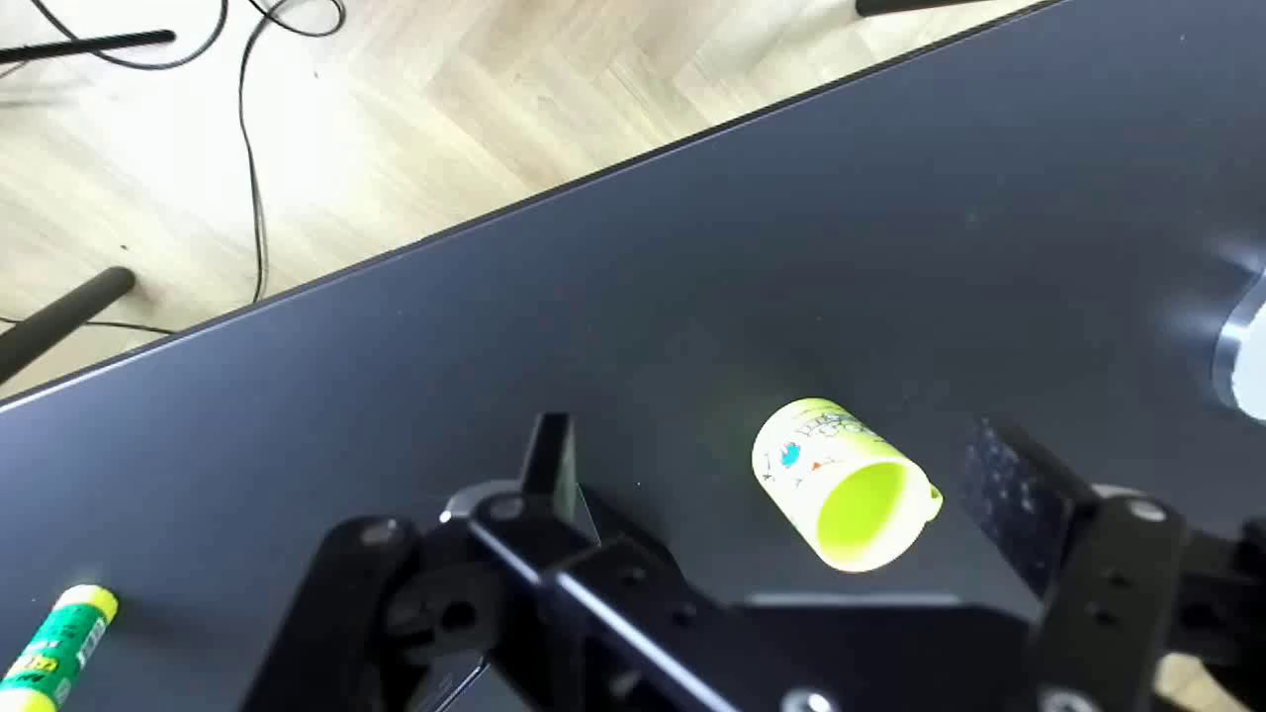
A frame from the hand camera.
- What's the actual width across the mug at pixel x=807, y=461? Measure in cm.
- About 8.3 cm.
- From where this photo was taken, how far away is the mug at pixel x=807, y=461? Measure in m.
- About 0.481 m.
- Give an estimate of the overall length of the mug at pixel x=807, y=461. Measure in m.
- About 0.127 m.
